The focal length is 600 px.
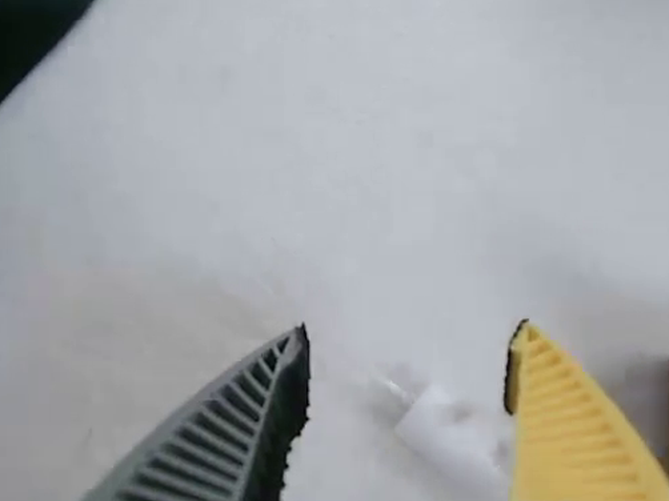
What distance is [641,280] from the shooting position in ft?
0.796

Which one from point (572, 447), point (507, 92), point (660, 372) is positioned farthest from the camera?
point (507, 92)

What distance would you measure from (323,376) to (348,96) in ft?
0.462

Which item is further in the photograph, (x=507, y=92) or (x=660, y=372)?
(x=507, y=92)

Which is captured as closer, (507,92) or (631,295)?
(631,295)

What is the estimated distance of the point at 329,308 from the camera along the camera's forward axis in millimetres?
245

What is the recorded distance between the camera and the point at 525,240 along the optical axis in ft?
0.833

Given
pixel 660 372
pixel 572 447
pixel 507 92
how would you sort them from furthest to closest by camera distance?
1. pixel 507 92
2. pixel 660 372
3. pixel 572 447

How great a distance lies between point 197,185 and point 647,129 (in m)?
0.209

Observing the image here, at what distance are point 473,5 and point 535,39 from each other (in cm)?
3.9

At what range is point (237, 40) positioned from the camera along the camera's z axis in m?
0.318

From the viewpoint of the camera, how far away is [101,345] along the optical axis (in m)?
0.243

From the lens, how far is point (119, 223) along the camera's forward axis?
0.269 metres

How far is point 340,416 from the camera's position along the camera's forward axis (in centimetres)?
22.3

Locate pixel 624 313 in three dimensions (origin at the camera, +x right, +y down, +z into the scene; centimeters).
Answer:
(11.4, 2.5, 23.7)

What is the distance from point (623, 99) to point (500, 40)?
2.66 inches

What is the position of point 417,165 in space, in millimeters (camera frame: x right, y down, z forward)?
(38, -39, 275)

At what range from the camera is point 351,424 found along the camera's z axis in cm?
22.2

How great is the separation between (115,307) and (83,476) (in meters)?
0.065

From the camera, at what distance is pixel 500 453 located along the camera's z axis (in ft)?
0.706

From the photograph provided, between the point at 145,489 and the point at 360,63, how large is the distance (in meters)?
0.259

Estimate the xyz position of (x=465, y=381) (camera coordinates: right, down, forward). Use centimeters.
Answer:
(5.0, 5.0, 22.8)

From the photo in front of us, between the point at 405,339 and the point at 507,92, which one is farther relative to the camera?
the point at 507,92
